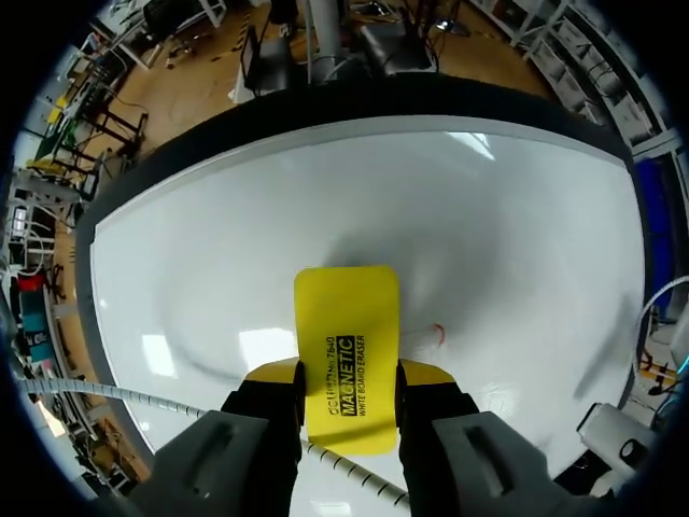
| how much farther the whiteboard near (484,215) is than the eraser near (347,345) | 4.6 centimetres. |
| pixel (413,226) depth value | 14.0 centimetres. |
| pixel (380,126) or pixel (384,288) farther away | Pixel (380,126). |
